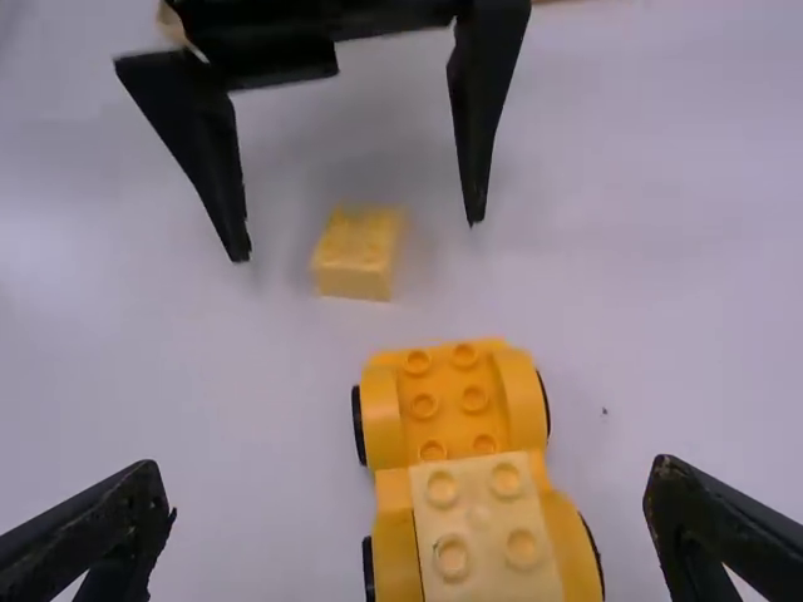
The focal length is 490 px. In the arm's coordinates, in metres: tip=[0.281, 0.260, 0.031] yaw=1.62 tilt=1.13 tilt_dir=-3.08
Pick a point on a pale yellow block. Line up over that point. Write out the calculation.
Pale yellow block: at (488, 546)
Going straight down, the gripper lands at: (410, 527)
Offset right in the image ~ 0.018 m
Offset up in the image ~ -0.005 m
Image right, in the arm's axes = (cos(yaw), sin(yaw)) = (cos(1.62), sin(1.62)) = (-0.049, 0.999)
Image up, in the arm's axes = (-sin(yaw), cos(yaw)) = (-0.999, -0.049)
Move = offset right * image right + offset up * image up = 0.018 * (-0.049, 0.999) + (-0.005) * (-0.999, -0.049) = (0.004, 0.018) m
Goal = tip + move = (0.281, 0.260) + (0.004, 0.018) = (0.285, 0.278) m
Length of the move = sqrt(0.004**2 + 0.018**2) = 0.018 m
Lined up before moving (within 0.02 m)? 0.018 < 0.02, so yes
